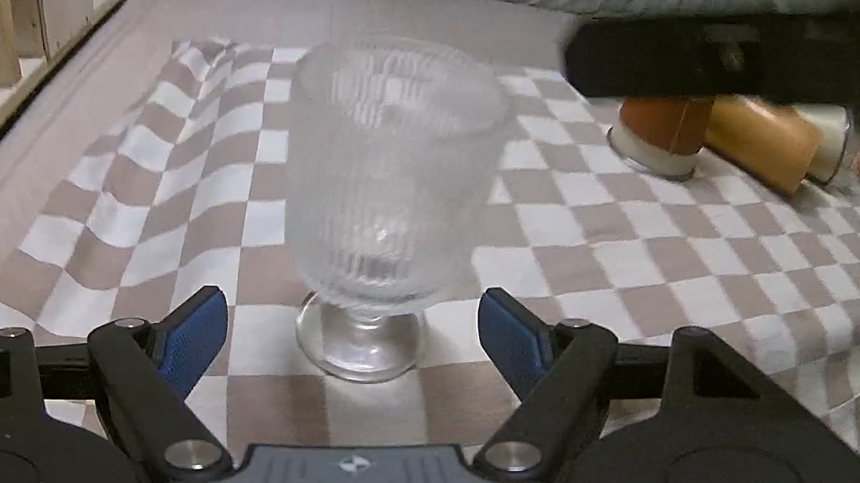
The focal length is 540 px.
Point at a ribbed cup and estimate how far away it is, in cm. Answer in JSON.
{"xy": [395, 193], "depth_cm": 15.8}
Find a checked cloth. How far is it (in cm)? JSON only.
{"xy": [609, 244], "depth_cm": 30.1}
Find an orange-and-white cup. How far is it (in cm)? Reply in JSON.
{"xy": [664, 131], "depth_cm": 36.0}
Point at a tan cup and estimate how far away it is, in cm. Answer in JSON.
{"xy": [762, 142], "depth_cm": 36.9}
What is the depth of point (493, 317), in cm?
12.9
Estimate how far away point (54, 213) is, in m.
0.295
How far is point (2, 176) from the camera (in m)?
0.359
